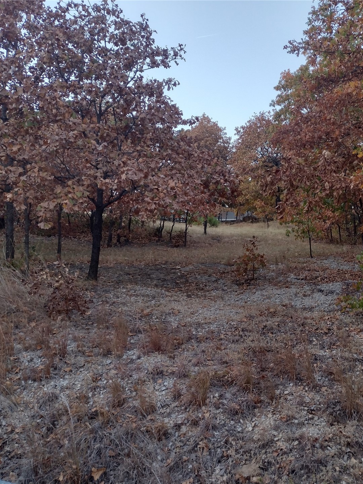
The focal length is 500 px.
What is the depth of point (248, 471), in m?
3.382
